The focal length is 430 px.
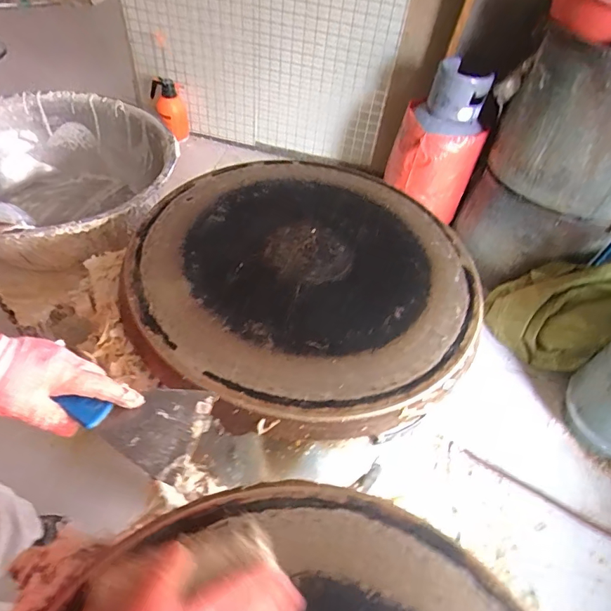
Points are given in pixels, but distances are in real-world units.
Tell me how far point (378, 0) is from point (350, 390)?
1413 mm

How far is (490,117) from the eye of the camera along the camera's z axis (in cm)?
128.7

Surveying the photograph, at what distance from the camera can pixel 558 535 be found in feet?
3.50

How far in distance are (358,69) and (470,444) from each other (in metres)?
1.33

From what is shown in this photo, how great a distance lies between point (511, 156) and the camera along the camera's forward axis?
122.6 cm

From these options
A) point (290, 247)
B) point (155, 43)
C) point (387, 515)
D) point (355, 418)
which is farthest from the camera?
point (155, 43)

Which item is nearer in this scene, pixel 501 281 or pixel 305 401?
pixel 305 401

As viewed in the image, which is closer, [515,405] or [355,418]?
[355,418]

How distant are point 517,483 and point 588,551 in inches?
8.04

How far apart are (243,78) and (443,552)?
177.3cm

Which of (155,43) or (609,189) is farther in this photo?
(155,43)

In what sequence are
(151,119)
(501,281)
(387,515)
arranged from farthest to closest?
(501,281)
(151,119)
(387,515)

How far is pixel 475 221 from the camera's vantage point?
1.45 metres

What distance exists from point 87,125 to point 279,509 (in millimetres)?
1000

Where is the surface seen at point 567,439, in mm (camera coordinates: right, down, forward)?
(740, 380, 1204)

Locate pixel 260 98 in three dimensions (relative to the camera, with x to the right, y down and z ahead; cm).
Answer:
(-18.7, -85.3, 175.5)

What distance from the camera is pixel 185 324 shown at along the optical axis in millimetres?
600

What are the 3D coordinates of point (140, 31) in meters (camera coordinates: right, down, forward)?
(-0.643, -1.066, 1.655)

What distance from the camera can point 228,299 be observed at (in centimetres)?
63.4

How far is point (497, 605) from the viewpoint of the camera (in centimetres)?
43.0

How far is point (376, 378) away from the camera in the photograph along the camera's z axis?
0.57 meters

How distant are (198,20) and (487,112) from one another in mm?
1121

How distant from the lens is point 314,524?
0.46m
